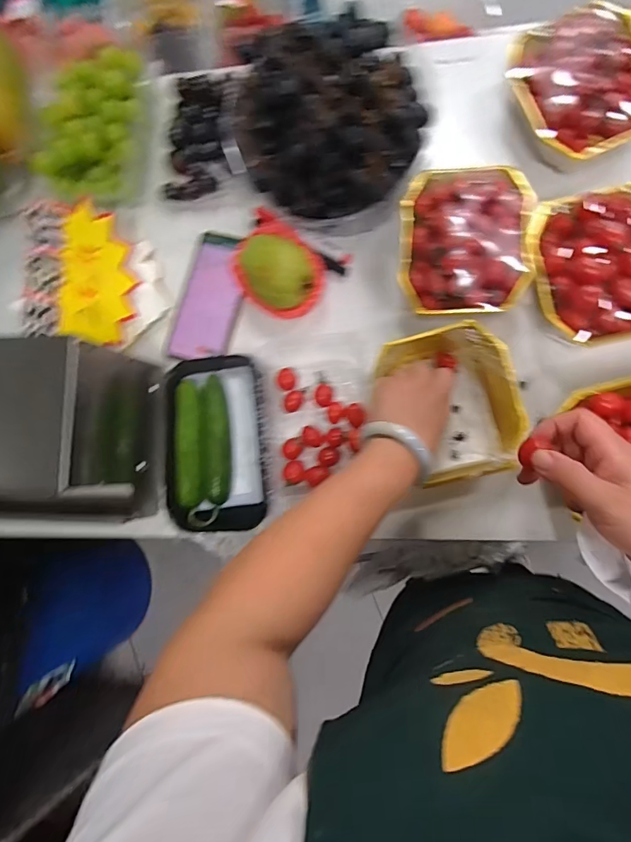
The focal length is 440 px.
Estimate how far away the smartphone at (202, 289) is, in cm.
54.2
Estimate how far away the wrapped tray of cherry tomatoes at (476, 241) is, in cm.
47.9
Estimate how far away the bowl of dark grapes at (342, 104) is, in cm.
48.1
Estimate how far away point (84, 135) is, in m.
0.53
